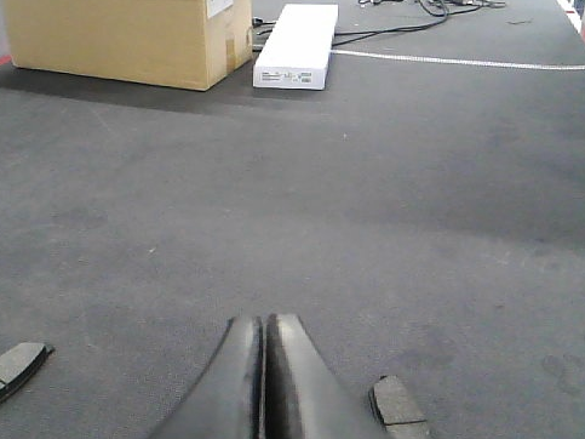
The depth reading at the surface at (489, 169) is 0.87 m.
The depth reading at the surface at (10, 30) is 1.20 m.
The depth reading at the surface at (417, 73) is 1.25 m.
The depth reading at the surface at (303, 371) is 0.09 m.
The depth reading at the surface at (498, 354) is 0.54 m.
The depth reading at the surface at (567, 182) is 0.84 m.
